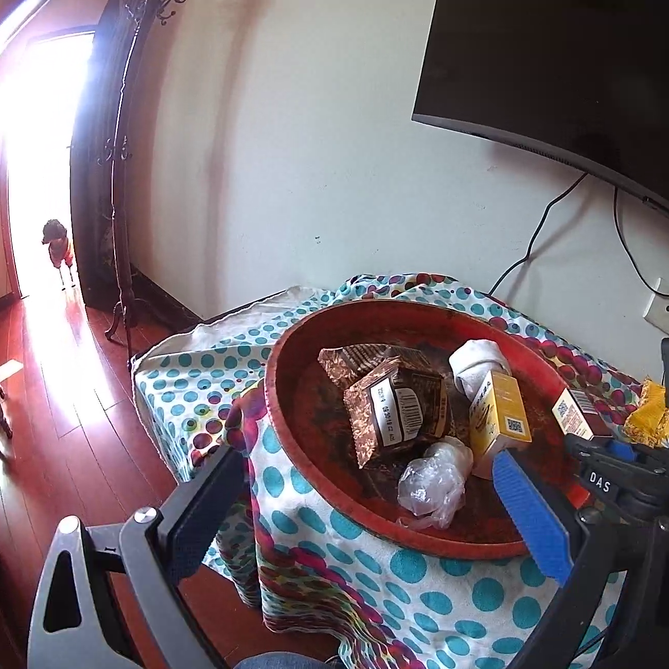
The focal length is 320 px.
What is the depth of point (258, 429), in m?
0.247
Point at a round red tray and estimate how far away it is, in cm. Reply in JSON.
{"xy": [309, 417], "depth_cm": 26.0}
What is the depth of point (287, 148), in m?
0.688
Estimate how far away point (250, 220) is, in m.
0.862
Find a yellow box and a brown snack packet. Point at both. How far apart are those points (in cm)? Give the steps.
Yellow box: pixel (497, 409), depth ~ 23.1 cm
Brown snack packet: pixel (397, 405), depth ~ 20.8 cm
Offset across the image ~ 8.2 cm
Depth offset = 23.1 - 20.8 = 2.3 cm
Distance = sqrt(offset across the image**2 + depth offset**2) = sqrt(8.2**2 + 2.3**2) = 8.5 cm
